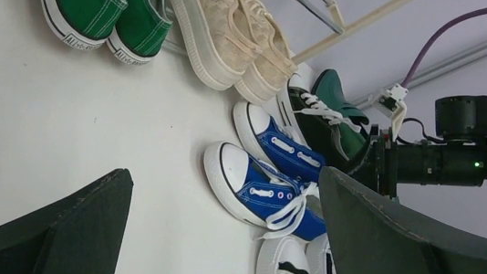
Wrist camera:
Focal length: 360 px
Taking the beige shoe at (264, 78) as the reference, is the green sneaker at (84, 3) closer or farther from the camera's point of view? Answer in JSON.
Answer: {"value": "closer"}
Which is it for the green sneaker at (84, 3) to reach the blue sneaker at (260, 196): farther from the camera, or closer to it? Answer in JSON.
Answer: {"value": "farther"}
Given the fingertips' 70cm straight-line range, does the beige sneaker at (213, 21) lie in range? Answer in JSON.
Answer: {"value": true}
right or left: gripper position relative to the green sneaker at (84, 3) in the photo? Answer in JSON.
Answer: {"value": "right"}
